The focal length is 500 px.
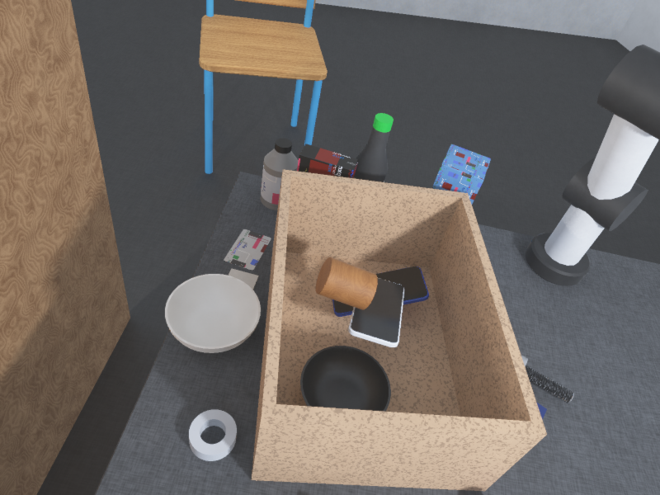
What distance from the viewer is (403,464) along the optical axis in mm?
578

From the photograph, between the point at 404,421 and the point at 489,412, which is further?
the point at 489,412

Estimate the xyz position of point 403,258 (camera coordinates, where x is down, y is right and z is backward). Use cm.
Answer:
(2.0, 13.2, -89.4)

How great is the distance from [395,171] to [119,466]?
5.921 ft

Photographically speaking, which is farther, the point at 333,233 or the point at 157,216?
the point at 157,216

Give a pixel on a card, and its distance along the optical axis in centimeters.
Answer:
(247, 249), 86.9 centimeters

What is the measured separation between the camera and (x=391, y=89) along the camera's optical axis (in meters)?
2.745

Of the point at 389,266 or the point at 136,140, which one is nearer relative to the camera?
the point at 389,266

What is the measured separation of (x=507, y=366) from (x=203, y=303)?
1.457 feet

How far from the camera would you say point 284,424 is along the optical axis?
0.499 metres

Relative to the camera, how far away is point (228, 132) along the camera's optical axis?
2.196m

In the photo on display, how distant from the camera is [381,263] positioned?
897 millimetres

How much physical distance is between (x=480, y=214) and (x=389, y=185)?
1410 mm

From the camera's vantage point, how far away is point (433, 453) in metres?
0.556

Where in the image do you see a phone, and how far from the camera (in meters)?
[380,315], 0.714 meters

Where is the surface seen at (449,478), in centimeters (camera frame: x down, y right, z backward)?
(28.2, 14.6, -60.9)

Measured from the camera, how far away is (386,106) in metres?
2.599

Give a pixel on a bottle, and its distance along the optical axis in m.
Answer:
(274,172), 0.891 m

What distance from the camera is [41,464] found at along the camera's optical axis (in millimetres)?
1094

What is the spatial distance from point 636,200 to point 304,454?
0.668m
